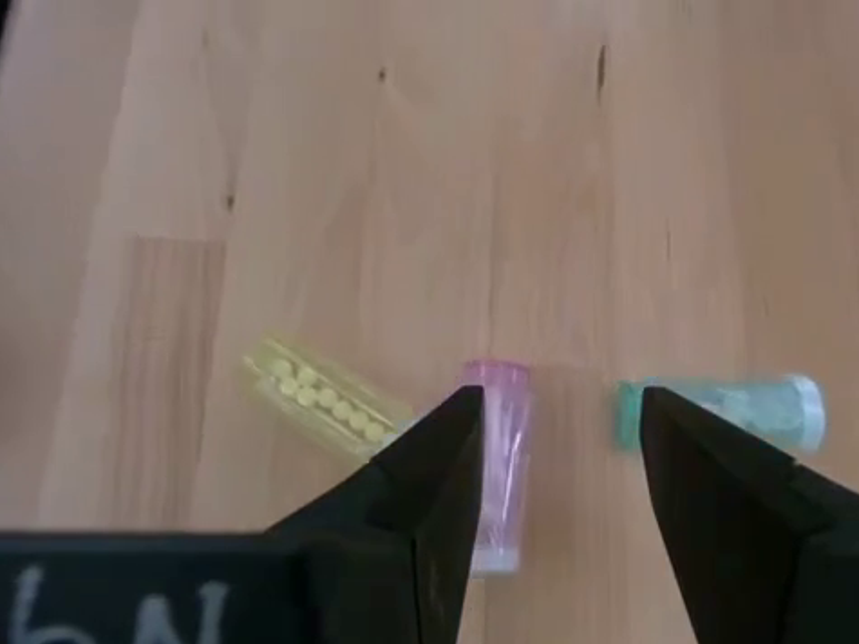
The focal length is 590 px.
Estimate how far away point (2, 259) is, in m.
0.198
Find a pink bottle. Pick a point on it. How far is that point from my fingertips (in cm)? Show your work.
Where the fingertips would meet: at (570, 423), depth: about 10.9 cm
Pink bottle: at (503, 377), depth: about 19.5 cm
Ahead = object depth - fingertip depth = 19.5 - 10.9 = 8.6 cm
Right of the fingertips: about -1.4 cm
Down from the fingertips: about -0.1 cm
Straight-line distance = sqrt(ahead^2 + right^2 + down^2) = sqrt(8.6^2 + (-1.4)^2 + (-0.1)^2) = 8.7 cm
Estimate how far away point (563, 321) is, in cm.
20.9
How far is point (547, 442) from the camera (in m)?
0.198
